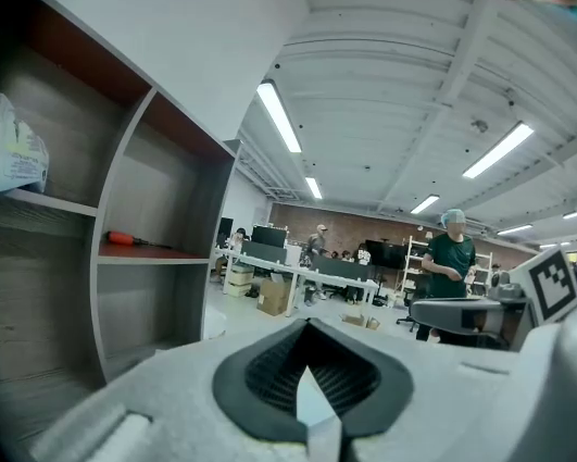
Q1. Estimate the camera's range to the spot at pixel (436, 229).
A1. It's roughly 3.92 m from the lens.

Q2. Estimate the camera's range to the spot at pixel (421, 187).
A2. It's roughly 2.85 m from the lens.

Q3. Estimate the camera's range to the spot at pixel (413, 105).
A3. It's roughly 1.29 m from the lens.

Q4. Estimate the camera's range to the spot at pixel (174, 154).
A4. It's roughly 0.37 m from the lens.

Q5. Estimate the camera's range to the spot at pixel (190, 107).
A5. It's roughly 0.37 m from the lens.

